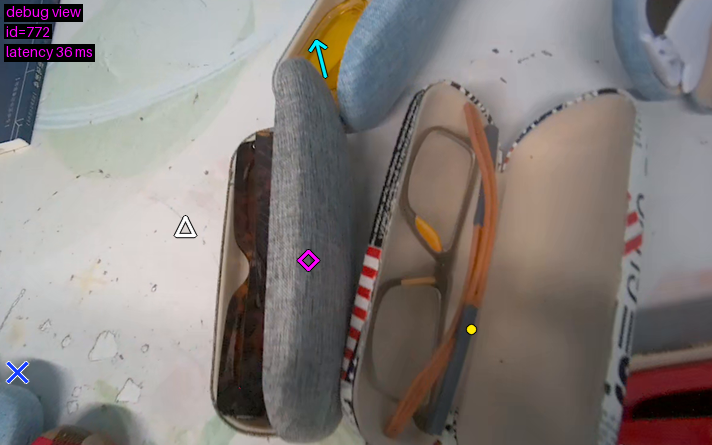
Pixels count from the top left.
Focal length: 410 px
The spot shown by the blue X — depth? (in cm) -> 24.3 centimetres
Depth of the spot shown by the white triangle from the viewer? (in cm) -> 26.2 centimetres
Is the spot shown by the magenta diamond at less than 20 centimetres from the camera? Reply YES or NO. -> YES
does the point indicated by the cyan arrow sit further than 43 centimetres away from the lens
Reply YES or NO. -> NO
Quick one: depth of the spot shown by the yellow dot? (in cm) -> 17.9 centimetres
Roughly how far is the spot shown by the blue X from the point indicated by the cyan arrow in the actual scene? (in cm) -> 28.6 centimetres
